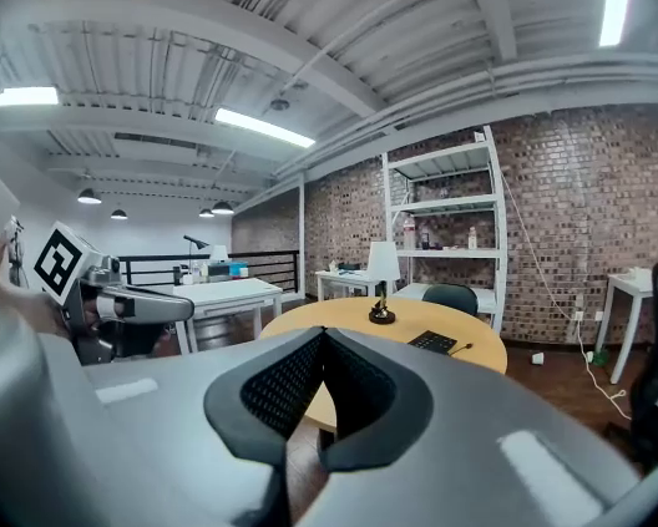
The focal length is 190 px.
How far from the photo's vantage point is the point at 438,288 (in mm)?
1368

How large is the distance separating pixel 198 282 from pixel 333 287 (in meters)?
2.124

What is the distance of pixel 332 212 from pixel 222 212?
260.4 cm

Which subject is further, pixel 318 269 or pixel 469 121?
pixel 318 269

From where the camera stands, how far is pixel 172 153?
2.250 metres

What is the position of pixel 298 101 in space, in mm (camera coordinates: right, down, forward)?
(-399, -2081, 1889)

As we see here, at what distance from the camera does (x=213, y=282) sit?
1.696 meters

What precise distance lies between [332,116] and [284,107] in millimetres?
1161

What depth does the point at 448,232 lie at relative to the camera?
188.0 cm

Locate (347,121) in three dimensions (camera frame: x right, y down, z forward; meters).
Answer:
(0.284, -2.137, 2.362)

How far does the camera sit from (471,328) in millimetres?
704

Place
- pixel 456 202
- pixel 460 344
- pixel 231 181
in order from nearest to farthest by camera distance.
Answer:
pixel 460 344, pixel 456 202, pixel 231 181

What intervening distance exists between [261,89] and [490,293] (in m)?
3.334

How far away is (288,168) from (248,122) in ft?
6.039

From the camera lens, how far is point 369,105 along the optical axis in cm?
162.9

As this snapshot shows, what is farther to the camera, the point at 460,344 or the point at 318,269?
the point at 318,269

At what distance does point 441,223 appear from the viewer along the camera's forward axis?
1915mm

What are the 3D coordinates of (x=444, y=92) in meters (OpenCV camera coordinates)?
(1.208, -1.696, 1.272)

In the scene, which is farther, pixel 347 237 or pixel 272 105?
pixel 347 237

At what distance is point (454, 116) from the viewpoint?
60.67 inches

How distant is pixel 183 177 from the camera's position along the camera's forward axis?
317.4 centimetres

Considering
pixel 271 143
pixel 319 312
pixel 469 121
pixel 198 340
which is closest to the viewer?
pixel 319 312

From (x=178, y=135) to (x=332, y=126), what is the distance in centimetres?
236.7
